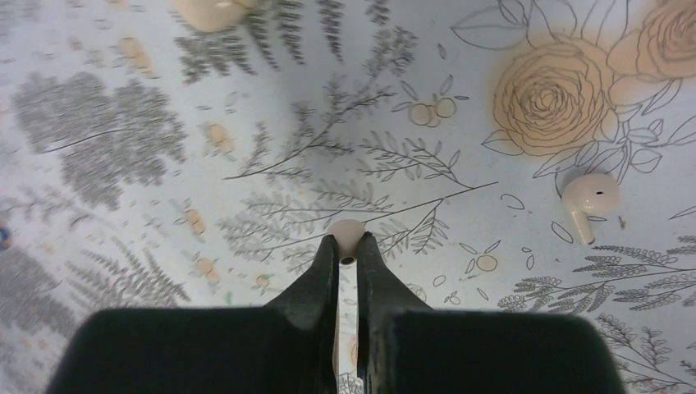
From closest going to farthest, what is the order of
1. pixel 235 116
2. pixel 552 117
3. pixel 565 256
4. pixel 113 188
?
pixel 552 117 < pixel 565 256 < pixel 235 116 < pixel 113 188

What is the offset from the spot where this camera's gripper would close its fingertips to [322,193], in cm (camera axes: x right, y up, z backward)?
(-1.3, 2.2, -3.0)

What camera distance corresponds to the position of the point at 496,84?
135mm

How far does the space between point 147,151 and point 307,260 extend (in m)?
0.112

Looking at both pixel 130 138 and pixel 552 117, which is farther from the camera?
pixel 130 138

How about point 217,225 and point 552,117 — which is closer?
point 552,117

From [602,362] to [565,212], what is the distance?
0.128 metres

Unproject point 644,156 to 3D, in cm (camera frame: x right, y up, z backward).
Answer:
(10.8, 1.6, -12.9)

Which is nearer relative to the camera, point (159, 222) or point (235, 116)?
point (235, 116)

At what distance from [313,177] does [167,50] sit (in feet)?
0.310

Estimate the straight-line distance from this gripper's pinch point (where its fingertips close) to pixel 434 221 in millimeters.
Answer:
44

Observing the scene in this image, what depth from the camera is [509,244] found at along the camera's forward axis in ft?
0.525

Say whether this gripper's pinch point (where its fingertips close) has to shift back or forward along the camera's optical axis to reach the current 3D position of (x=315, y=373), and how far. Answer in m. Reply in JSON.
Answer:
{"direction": "back", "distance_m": 0.091}

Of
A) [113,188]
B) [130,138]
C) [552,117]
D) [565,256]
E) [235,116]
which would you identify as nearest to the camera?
[552,117]

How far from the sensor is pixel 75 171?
23.2cm

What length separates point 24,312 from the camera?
343 mm

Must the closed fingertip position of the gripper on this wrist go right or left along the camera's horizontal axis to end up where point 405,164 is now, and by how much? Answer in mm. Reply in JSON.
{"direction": "right", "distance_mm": 25}

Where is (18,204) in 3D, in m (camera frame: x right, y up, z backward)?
(-0.254, -0.003, -0.268)

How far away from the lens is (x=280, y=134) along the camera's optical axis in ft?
0.566

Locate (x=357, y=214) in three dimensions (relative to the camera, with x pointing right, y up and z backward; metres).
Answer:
(0.003, -0.007, -0.178)

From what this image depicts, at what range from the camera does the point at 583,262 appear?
153mm

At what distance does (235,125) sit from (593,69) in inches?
6.05

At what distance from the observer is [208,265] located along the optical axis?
23.0 cm

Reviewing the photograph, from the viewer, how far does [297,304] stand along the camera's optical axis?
7.8 centimetres

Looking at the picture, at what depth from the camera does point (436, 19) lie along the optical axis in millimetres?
131

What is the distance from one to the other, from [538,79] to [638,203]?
0.063 m

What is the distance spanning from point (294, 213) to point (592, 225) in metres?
0.138
